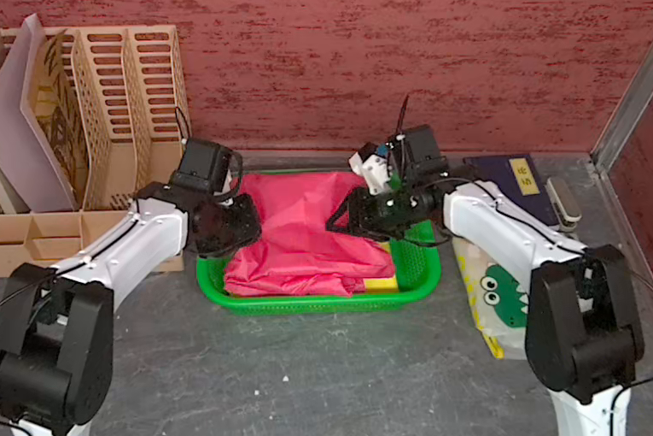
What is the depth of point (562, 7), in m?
1.015
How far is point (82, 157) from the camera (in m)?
1.095
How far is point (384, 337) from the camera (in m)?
0.985
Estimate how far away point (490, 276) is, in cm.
100.1
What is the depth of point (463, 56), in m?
1.090
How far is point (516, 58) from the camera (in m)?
1.097
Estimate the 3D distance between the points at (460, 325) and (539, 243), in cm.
40.1
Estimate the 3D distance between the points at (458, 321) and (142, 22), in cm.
71.9
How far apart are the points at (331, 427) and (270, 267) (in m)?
0.248
